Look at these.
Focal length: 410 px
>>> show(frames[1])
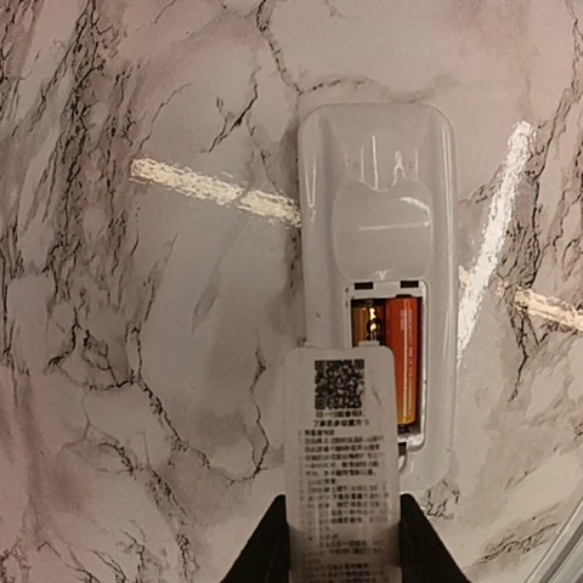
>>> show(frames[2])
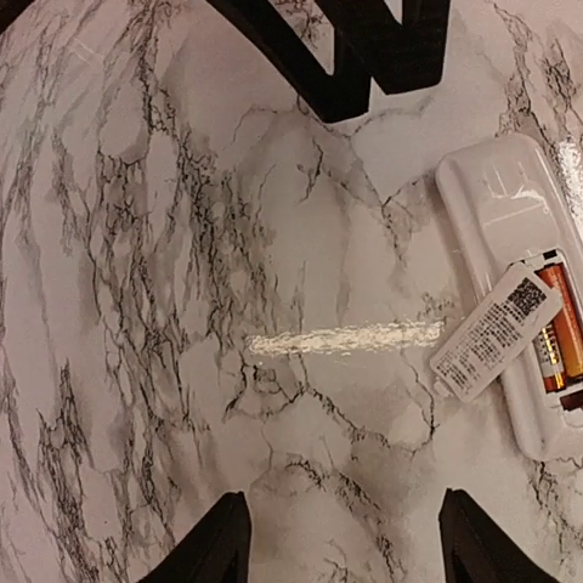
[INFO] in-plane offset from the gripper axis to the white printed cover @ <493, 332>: Right: 2.2 in and up: 0.6 in.
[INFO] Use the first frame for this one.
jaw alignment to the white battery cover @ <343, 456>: Left: 0.0 in and up: 1.0 in.
